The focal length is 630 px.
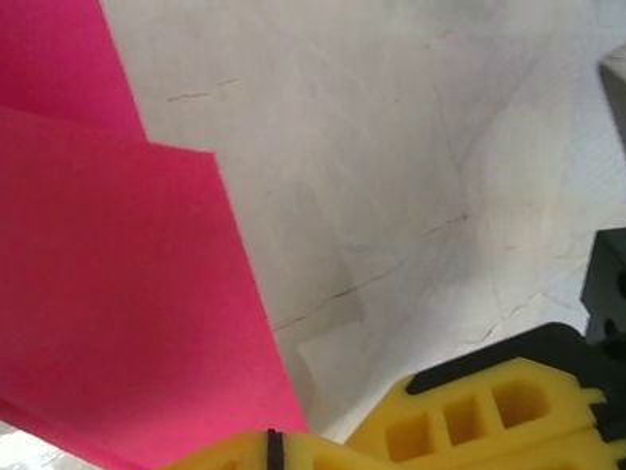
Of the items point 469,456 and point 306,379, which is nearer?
point 469,456

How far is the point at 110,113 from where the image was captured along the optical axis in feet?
0.321

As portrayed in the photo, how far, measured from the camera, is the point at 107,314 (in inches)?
3.87

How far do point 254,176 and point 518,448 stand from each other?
7.3 centimetres

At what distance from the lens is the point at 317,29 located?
0.438 feet

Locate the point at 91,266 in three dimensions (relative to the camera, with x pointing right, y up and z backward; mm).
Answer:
(-34, -5, -94)

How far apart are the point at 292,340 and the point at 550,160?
151mm

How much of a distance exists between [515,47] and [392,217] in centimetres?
8.2

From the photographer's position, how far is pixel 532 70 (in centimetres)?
22.1

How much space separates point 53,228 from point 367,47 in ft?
0.294

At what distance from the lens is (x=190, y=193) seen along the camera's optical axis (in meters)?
0.110

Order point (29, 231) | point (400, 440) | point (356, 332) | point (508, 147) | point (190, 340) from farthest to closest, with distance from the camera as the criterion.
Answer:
point (508, 147) > point (356, 332) > point (400, 440) > point (190, 340) > point (29, 231)

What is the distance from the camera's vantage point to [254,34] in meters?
0.120

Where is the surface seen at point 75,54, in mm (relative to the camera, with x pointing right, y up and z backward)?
(-36, 27, -92)

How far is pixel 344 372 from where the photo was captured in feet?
0.542

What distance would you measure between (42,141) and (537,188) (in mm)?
200

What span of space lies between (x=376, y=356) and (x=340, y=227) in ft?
0.145

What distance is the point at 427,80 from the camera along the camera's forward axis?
0.171 m

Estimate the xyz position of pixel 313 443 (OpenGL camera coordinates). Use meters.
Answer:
(0.000, -0.028, -0.085)

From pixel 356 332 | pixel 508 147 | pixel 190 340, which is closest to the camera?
pixel 190 340

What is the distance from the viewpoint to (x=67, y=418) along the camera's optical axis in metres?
0.098

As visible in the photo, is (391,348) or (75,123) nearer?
(75,123)

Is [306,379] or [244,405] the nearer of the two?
[244,405]
